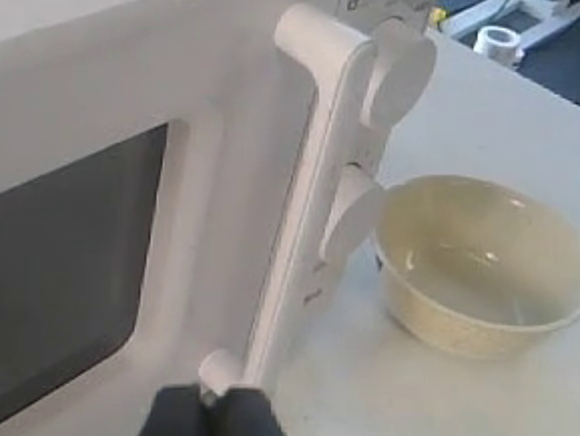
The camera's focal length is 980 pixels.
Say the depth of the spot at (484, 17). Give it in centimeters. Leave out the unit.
232
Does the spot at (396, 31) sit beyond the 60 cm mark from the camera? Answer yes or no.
No
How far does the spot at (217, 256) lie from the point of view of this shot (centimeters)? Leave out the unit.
39
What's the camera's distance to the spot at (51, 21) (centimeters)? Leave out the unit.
26
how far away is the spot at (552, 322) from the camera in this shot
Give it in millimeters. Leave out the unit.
543
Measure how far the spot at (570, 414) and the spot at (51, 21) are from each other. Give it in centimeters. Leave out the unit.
39
